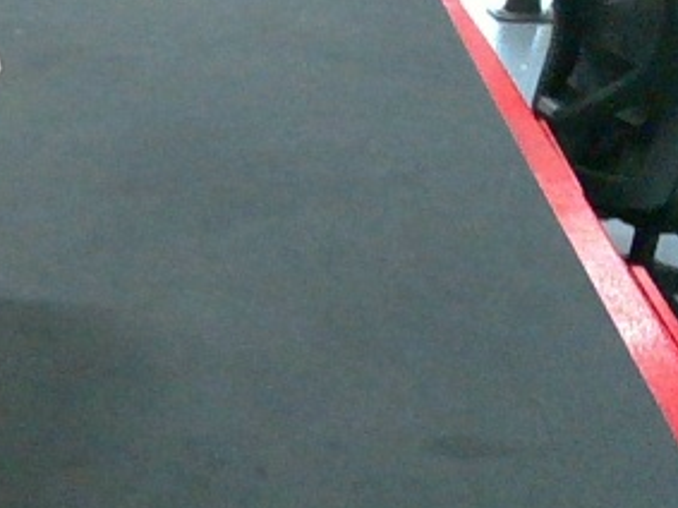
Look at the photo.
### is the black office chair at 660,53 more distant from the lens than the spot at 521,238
yes

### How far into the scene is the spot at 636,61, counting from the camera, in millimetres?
Around 1691 millimetres.

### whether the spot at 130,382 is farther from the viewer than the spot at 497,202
no

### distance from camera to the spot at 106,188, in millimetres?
Maybe 697 millimetres.

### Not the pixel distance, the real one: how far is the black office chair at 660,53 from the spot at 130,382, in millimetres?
approx 1347 millimetres

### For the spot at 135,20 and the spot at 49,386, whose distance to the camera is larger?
It's the spot at 135,20.

